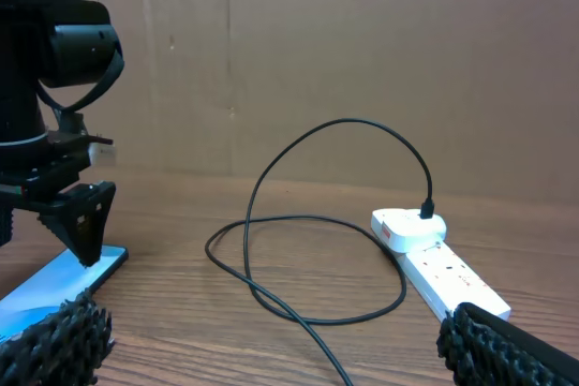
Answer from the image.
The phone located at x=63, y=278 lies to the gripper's left.
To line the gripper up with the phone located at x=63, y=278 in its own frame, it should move 23.5 centimeters left and 16.5 centimeters down.
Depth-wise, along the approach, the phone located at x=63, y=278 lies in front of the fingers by 22.2 centimeters.
